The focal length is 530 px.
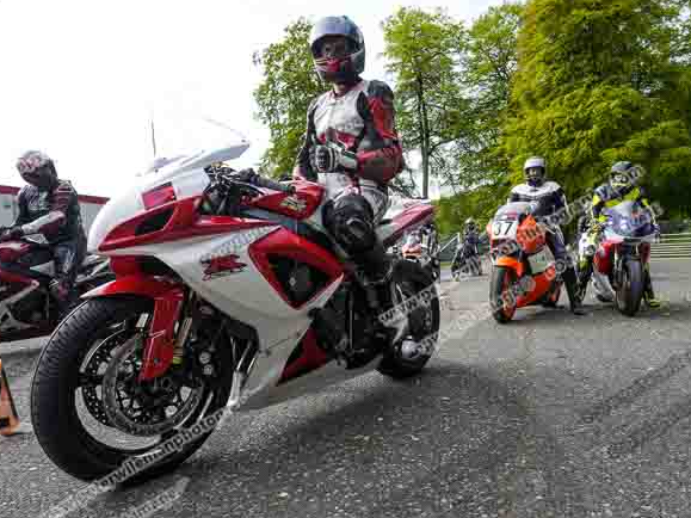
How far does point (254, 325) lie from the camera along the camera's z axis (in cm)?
235

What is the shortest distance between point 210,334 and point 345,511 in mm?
909

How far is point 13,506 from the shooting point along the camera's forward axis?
6.87 ft

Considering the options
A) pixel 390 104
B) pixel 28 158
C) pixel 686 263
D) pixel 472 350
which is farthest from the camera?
pixel 686 263

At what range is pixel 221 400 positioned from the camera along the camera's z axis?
2.33m

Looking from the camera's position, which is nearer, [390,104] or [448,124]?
[390,104]

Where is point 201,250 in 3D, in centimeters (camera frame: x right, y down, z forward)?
(-56, -4, 213)

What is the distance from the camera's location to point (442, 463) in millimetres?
2169

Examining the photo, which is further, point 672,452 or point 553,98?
point 553,98

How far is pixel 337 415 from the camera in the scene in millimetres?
2946

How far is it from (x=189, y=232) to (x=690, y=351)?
3686 mm

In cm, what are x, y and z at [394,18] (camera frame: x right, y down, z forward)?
(274, -1336, 2876)

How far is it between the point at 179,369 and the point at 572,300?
530 centimetres

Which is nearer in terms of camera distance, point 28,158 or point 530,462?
point 530,462

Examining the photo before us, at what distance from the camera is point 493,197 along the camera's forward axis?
26.2 metres

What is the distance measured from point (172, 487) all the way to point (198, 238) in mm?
968

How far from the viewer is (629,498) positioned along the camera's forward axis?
5.80 ft

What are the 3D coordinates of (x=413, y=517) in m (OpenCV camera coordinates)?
(0.23, 0.85, 1.77)

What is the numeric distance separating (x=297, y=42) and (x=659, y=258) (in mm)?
19661

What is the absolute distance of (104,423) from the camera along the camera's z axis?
208cm

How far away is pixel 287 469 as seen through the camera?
225 centimetres

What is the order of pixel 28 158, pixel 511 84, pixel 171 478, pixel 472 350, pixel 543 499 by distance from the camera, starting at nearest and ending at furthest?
pixel 543 499 < pixel 171 478 < pixel 472 350 < pixel 28 158 < pixel 511 84

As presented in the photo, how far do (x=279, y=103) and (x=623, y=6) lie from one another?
52.1 feet
